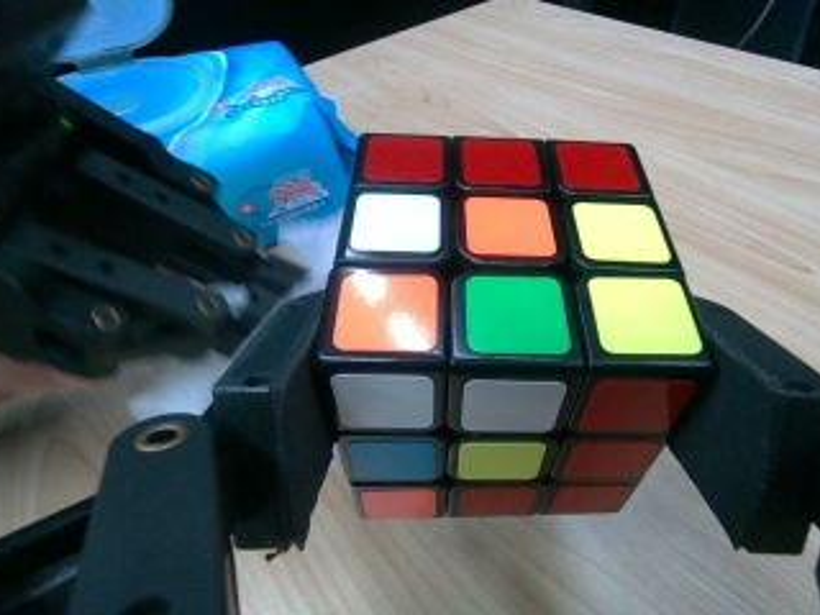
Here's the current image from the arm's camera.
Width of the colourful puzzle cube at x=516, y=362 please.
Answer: About 0.048 m across.
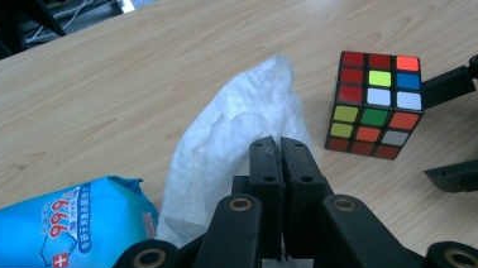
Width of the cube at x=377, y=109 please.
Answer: About 0.055 m across.
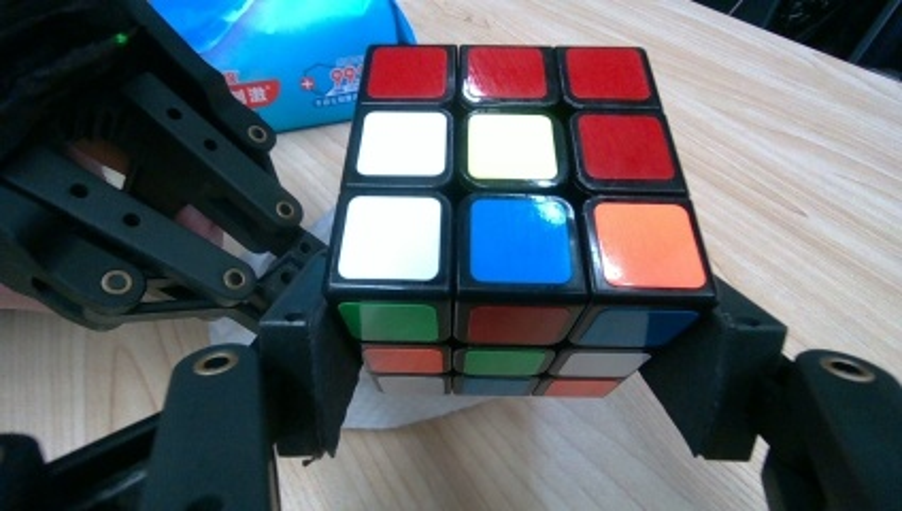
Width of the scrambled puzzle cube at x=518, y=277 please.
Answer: About 0.049 m across.
